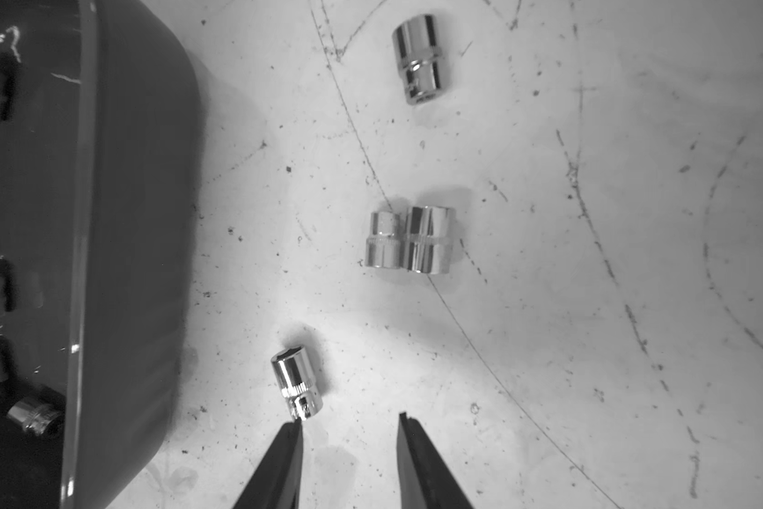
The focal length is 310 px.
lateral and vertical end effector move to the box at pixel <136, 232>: 7.9 centimetres to the left, 4.6 centimetres up.
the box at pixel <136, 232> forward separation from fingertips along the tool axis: 4.5 centimetres.
